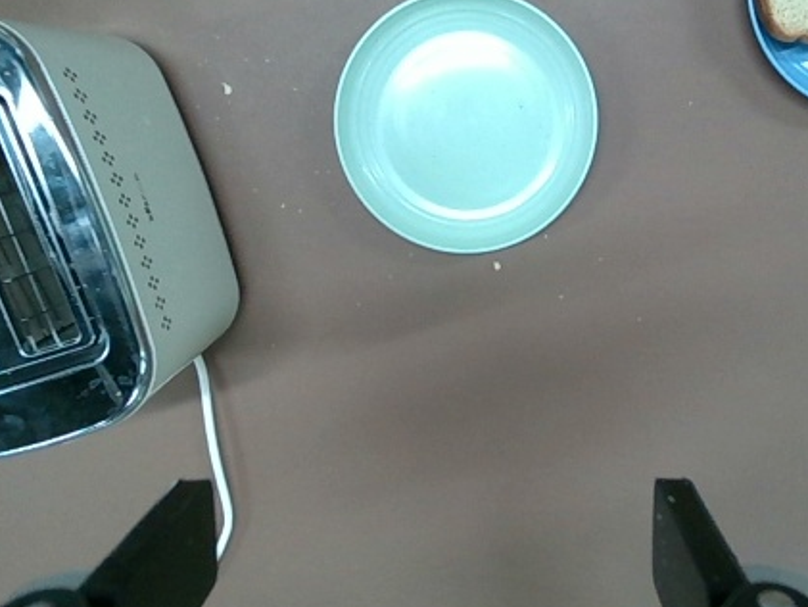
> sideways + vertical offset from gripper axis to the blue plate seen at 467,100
0.3 centimeters left, 11.3 centimeters up
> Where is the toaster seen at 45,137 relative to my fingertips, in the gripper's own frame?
23.2 centimeters left, 8.3 centimeters up, 25.0 centimeters forward
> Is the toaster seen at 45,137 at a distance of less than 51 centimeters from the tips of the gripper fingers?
yes
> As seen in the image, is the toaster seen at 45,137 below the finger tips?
no
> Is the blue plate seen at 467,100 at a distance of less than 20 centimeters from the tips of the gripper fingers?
no
